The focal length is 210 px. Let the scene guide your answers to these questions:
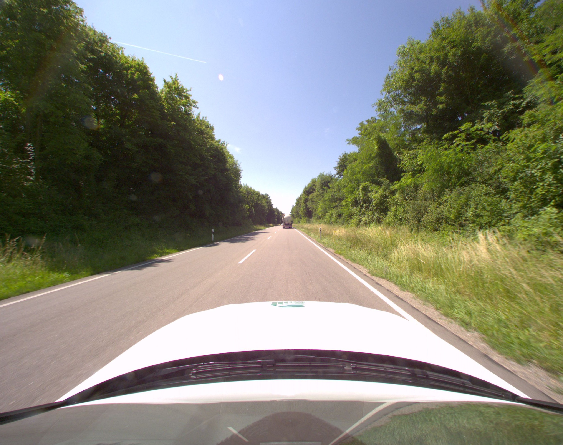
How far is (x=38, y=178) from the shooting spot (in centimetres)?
1090

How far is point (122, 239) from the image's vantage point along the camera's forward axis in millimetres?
12928

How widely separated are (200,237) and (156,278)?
1721 cm

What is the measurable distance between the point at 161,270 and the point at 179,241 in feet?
38.1

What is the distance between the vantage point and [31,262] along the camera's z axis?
667cm

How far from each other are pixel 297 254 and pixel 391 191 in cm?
1179

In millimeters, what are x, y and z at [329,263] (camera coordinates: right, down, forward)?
(1608, 1532, 7746)

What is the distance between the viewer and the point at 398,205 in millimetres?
14366

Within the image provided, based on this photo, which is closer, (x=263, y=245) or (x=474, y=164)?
(x=474, y=164)

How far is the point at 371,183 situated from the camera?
19.0 metres

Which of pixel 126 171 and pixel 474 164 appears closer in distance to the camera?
pixel 474 164

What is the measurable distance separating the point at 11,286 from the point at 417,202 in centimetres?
1570

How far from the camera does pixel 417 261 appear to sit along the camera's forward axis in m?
5.84

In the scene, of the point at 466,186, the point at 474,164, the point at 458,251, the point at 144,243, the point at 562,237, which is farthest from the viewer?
the point at 144,243

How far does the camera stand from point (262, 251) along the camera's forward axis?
1100cm

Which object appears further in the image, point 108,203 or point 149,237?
point 149,237

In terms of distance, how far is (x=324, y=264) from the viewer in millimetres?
7555

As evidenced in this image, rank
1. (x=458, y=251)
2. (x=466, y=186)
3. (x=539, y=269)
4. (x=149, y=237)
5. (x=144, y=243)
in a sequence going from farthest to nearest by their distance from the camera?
1. (x=149, y=237)
2. (x=144, y=243)
3. (x=466, y=186)
4. (x=458, y=251)
5. (x=539, y=269)

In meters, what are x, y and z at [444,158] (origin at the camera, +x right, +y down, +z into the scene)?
(7.84, -3.05, 10.37)

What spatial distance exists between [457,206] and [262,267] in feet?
29.4

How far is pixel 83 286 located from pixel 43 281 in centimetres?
141

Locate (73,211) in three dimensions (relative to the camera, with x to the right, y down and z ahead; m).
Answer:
(-12.31, -0.54, 12.24)

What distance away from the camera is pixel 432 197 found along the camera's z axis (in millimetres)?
11502
